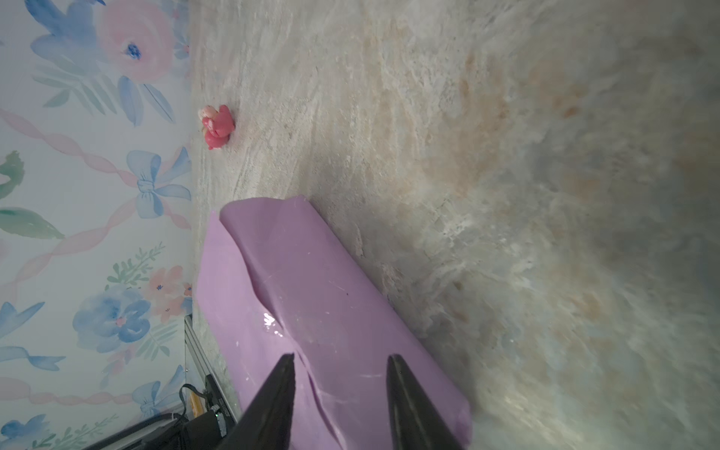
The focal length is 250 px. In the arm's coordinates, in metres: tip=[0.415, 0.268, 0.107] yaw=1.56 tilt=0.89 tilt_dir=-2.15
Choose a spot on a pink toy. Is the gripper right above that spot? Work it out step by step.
Pink toy: pixel (218, 124)
Going straight down, the gripper lands at: (443, 307)
Gap right in the picture ≈ -0.303 m
Gap up in the picture ≈ 0.172 m
Picture right, in the arm's axes = (cos(yaw), sin(yaw)) = (cos(1.56), sin(1.56)) = (0.011, 1.000)
Picture up, in the arm's axes = (-sin(yaw), cos(yaw)) = (-1.000, 0.011)
Move = gap right · picture right + gap up · picture up = -0.303 · (0.011, 1.000) + 0.172 · (-1.000, 0.011) = (-0.175, -0.301) m
Goal = tip + move = (0.415, 0.268) + (-0.175, -0.301) = (0.240, -0.033) m
Length of the move = √((-0.175)² + (-0.301)²) = 0.348 m
Lined up (within 0.02 m)? 0.348 ≥ 0.02, so no
